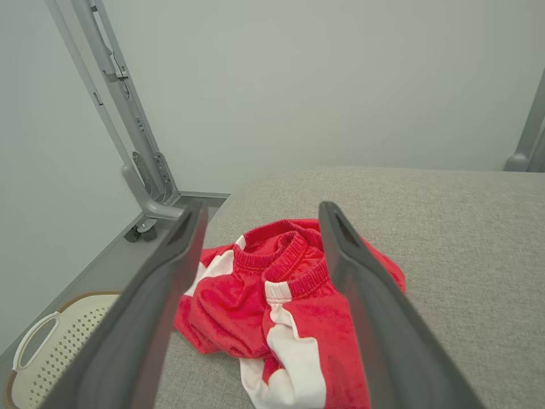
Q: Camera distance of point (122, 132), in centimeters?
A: From where the picture was taken, point (122, 132) is about 84.8 cm away.
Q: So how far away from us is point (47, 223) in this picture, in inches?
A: Seen from the camera, point (47, 223) lies at a depth of 25.0 in.
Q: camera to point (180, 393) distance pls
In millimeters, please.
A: Relative to the camera, point (180, 393) sits at a depth of 221 mm.
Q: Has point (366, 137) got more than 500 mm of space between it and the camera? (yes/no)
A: Yes
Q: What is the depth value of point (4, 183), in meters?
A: The z-distance from the camera to point (4, 183) is 0.536 m.
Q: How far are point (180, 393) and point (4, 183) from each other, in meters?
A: Taking depth into account, point (180, 393) and point (4, 183) are 0.621 m apart.
